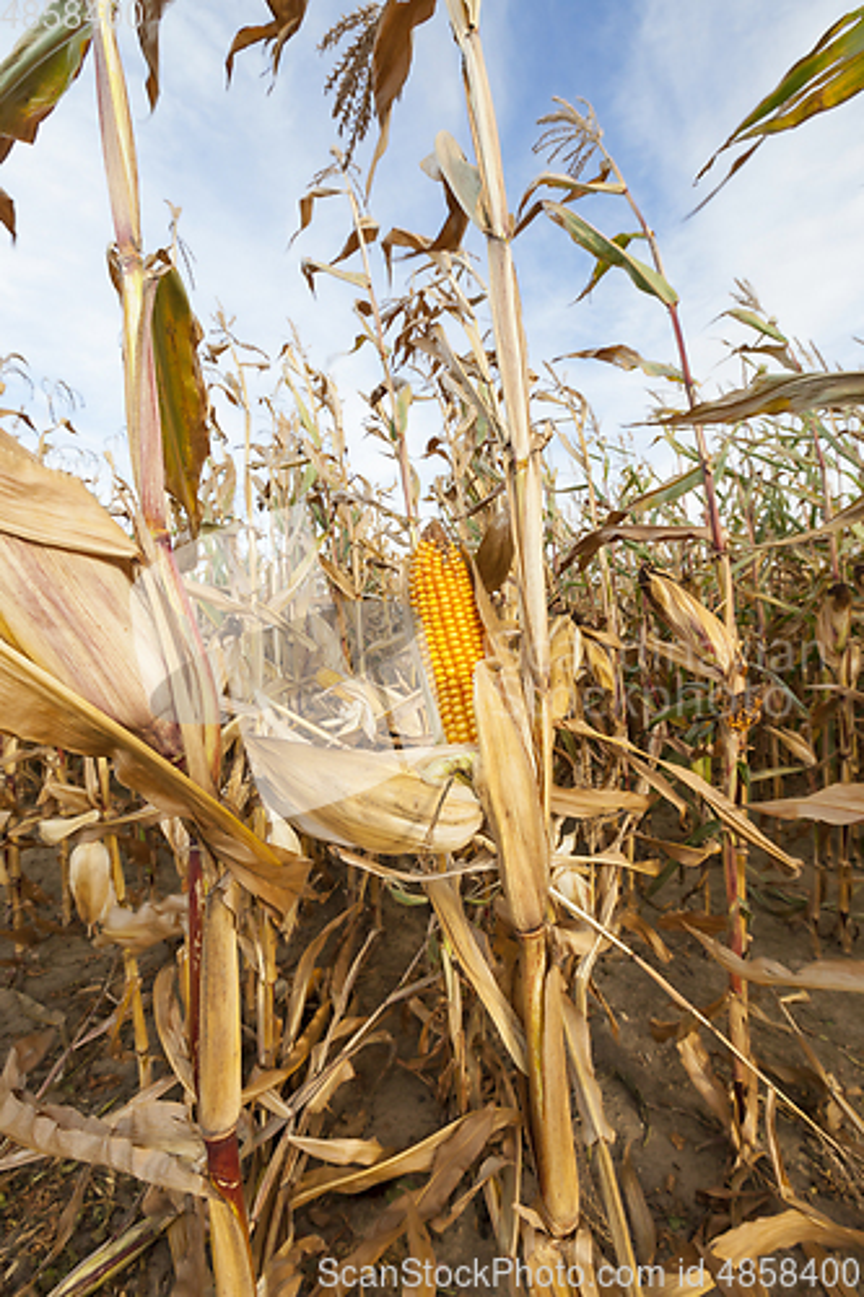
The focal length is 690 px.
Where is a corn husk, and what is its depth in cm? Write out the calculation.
Pixel: (367, 795)
Endpoints: (252, 771), (481, 821)
Size in pixels = √((481 - 252)² + (821 - 771)²) = 234 px
Actual size ≈ 16.4 cm
Distance = focal length × actual size / size in pixels = 690 × 16.4 / 234 = 48.4 cm
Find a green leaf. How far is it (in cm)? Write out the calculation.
Pixel: (180, 392)
Endpoints: (172, 268), (193, 533)
Size in pixels = √((193 - 172)² + (533 - 268)²) = 266 px
Actual size ≈ 21.4 cm
Distance = focal length × actual size / size in pixels = 690 × 21.4 / 266 = 55.5 cm
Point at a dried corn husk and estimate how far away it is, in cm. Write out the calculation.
Pixel: (512, 805)
Endpoints: (486, 662), (535, 929)
Size in pixels = √((535 - 486)² + (929 - 662)²) = 271 px
Actual size ≈ 19.5 cm
Distance = focal length × actual size / size in pixels = 690 × 19.5 / 271 = 49.6 cm
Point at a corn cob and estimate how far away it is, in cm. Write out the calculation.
Pixel: (447, 629)
Endpoints: (432, 525), (465, 740)
Size in pixels = √((465 - 432)² + (740 - 525)²) = 218 px
Actual size ≈ 18.6 cm
Distance = focal length × actual size / size in pixels = 690 × 18.6 / 218 = 58.9 cm
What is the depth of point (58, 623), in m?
0.394
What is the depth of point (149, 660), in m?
0.411
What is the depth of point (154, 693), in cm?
41.3
